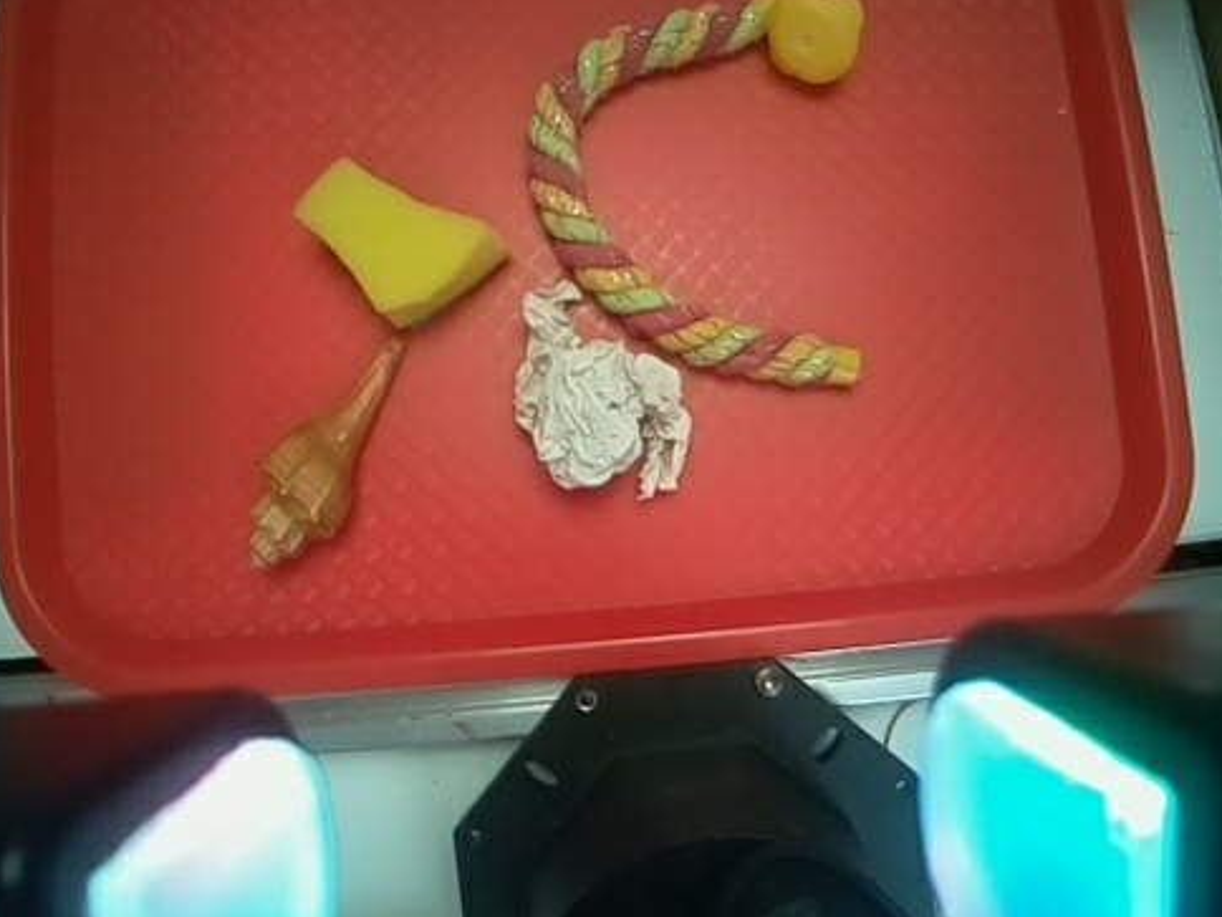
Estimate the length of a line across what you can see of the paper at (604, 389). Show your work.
Actual size ~ 5.2 cm
Endpoints: (516, 381), (679, 397)
Apparent size = sqrt((679 - 516)**2 + (397 - 381)**2) = 164 px
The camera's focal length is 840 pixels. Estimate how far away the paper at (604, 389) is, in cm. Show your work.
Distance = focal length * actual size / apparent size = 840 * 5.2 / 164 = 26.6 cm
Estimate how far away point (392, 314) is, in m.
0.261
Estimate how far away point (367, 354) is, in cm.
28.4
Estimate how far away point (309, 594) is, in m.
0.278
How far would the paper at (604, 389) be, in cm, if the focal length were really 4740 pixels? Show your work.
Distance = focal length * actual size / apparent size = 4740 * 5.2 / 164 = 150.3 cm
